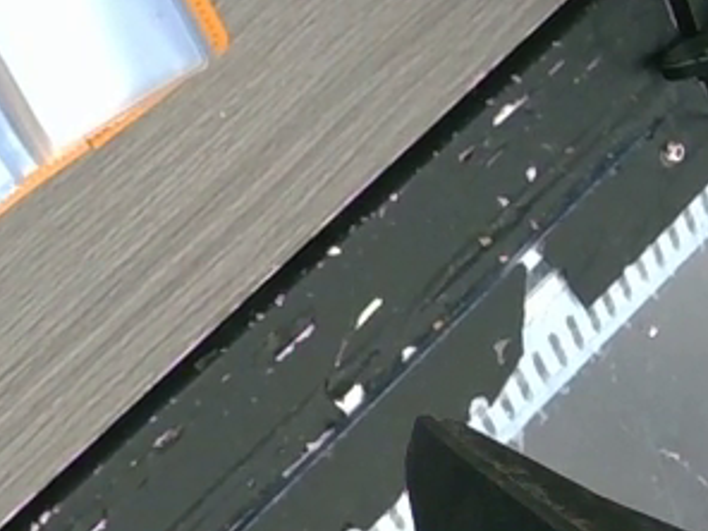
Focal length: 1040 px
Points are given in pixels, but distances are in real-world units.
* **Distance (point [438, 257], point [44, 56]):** 18.2 centimeters
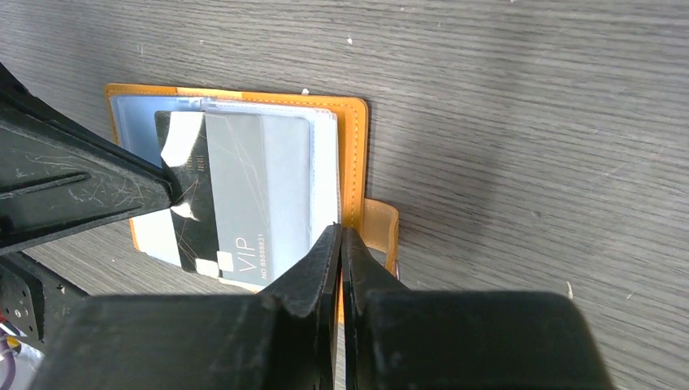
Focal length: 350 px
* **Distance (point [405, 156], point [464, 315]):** 10.9 centimeters
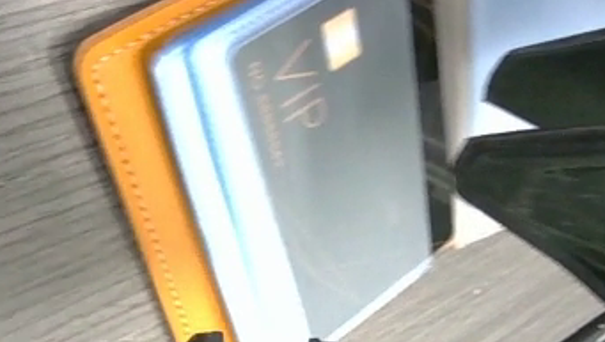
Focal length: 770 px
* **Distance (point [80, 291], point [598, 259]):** 10.6 centimeters
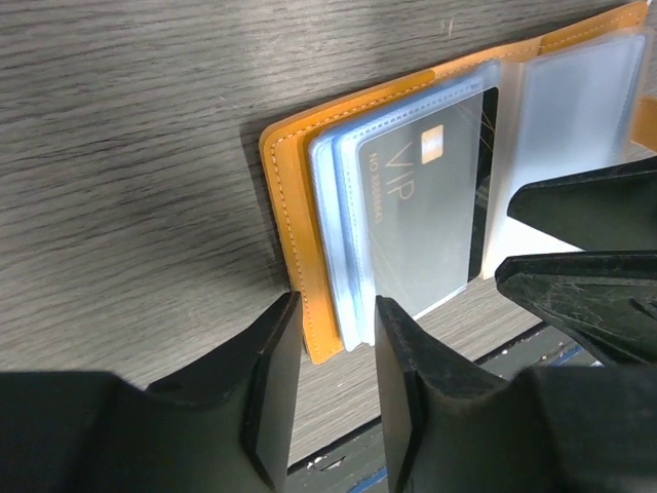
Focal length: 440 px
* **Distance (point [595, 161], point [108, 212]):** 18.0 centimeters
